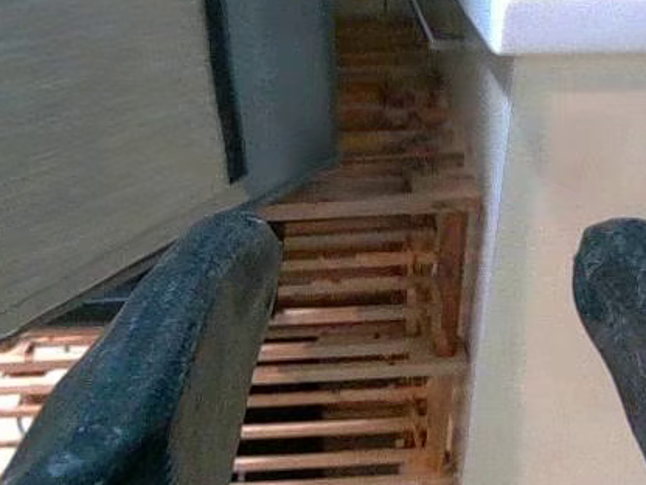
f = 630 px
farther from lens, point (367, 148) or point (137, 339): point (367, 148)
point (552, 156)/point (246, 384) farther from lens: point (552, 156)
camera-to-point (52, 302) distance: 31cm
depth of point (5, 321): 30cm
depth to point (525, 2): 33cm
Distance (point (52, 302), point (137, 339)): 27cm
